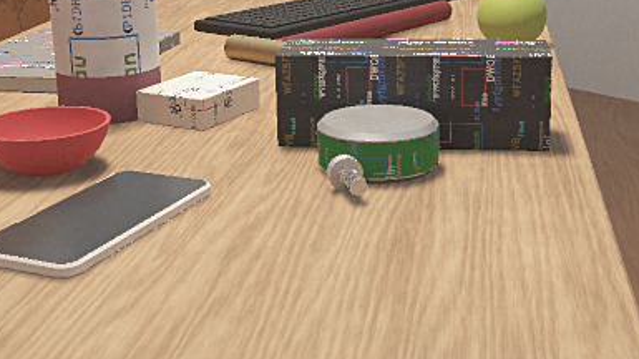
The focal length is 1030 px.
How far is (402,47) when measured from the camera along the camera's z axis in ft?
2.529

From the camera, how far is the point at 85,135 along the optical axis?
705 mm

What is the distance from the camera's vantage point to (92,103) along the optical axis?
0.846 metres

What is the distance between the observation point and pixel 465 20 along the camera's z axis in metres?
1.283

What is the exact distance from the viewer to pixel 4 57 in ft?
3.448

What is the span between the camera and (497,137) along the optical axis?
29.64 inches

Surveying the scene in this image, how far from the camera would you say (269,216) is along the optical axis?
2.090ft

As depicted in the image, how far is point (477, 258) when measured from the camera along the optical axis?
0.568 meters
